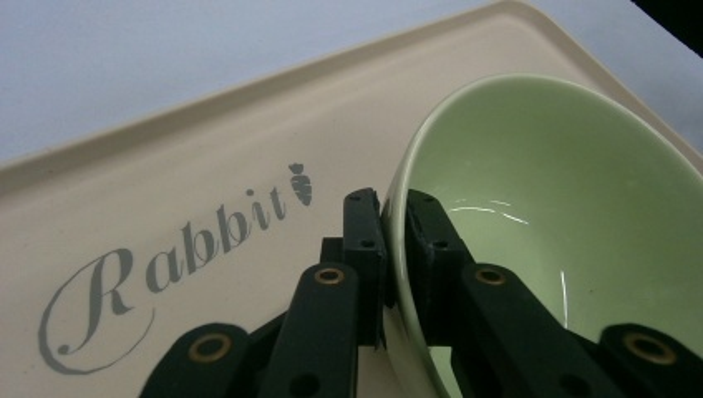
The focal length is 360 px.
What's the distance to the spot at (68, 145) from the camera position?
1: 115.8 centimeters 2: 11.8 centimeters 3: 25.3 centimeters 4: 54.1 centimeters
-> 2: 11.8 centimeters
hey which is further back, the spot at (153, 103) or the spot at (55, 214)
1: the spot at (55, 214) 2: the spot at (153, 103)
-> 2: the spot at (153, 103)
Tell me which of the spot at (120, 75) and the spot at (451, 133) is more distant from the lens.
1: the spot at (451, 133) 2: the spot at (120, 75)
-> 2: the spot at (120, 75)
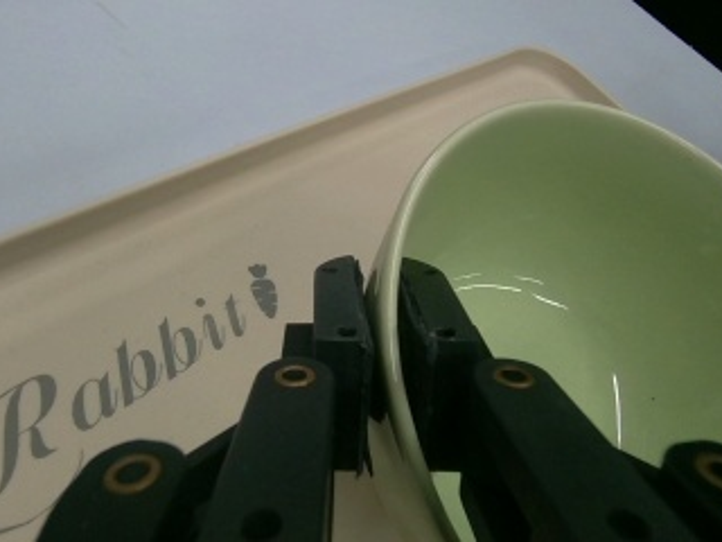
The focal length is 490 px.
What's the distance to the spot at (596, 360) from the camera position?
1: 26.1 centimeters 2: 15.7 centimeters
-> 2: 15.7 centimeters
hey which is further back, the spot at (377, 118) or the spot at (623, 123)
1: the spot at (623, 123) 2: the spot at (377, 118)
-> 2: the spot at (377, 118)
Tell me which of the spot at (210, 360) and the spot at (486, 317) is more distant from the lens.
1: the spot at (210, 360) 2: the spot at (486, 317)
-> 2: the spot at (486, 317)
